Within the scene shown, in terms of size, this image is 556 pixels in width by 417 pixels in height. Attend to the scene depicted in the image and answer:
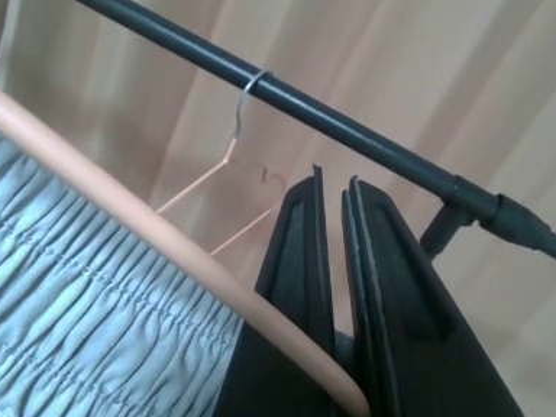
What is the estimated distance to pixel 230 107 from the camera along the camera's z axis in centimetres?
67.5

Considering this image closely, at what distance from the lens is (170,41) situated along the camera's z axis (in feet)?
1.201

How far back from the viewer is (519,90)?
615mm

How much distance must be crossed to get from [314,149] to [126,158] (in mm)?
289

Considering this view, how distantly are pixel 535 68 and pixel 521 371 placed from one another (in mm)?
568

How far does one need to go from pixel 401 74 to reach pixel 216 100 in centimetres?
25.9

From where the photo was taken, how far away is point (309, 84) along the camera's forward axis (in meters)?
0.646

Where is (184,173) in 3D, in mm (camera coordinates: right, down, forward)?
(-143, -55, 734)

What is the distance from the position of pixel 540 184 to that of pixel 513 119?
0.383 ft

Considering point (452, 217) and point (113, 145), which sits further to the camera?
point (113, 145)

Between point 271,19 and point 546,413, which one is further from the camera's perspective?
point 546,413

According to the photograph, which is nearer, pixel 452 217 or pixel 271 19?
pixel 452 217

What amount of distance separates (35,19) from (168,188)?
0.955ft

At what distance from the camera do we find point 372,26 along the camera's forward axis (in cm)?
59.8

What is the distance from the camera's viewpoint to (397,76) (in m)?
0.623

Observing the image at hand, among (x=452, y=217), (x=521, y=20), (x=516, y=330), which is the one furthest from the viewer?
(x=516, y=330)

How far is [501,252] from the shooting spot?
741 mm

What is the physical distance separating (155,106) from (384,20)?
33.6 centimetres

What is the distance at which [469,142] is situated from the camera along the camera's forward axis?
65.4 centimetres

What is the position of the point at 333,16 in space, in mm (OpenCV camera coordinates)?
(72, -246, 599)

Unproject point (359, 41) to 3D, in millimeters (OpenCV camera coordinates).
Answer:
(107, -219, 610)

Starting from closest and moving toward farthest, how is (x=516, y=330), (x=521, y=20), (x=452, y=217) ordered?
(x=452, y=217)
(x=521, y=20)
(x=516, y=330)

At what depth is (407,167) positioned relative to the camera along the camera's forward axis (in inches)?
13.88
